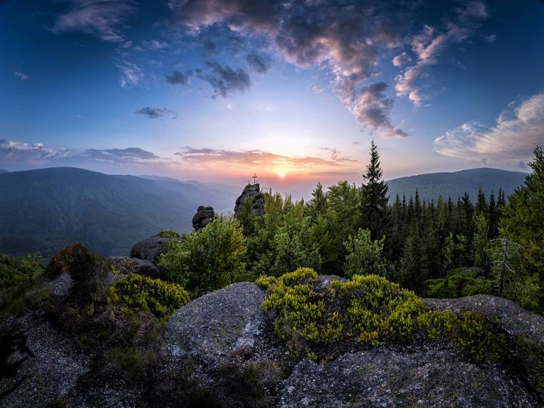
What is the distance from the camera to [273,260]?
3134 centimetres

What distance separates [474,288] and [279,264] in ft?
68.1

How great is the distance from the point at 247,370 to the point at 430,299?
35.6 ft

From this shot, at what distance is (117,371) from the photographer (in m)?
11.1

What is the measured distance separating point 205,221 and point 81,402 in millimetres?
43953

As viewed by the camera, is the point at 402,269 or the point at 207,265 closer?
the point at 207,265

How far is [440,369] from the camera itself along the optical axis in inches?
386

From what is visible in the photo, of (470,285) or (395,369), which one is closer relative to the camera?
(395,369)

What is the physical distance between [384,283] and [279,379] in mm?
8148

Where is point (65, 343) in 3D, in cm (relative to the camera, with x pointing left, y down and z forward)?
(952, 641, 1244)

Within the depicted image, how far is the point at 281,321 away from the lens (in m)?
13.5

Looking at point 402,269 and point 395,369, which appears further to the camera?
point 402,269

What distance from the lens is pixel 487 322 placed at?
11758 mm

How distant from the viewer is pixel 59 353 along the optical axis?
11.8 meters

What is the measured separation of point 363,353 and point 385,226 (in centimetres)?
3054

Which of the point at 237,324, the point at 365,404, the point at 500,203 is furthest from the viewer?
the point at 500,203

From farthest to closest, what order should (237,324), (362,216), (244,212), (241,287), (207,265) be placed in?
(244,212), (362,216), (207,265), (241,287), (237,324)

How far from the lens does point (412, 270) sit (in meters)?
32.9

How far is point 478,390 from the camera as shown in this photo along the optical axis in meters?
8.80

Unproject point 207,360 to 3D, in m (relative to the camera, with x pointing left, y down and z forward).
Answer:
(2.81, 6.76, 11.68)

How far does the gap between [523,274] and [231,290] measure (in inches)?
837

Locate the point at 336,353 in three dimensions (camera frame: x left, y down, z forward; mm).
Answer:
(-2788, 6409, 11578)

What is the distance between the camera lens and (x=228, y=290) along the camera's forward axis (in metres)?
16.5
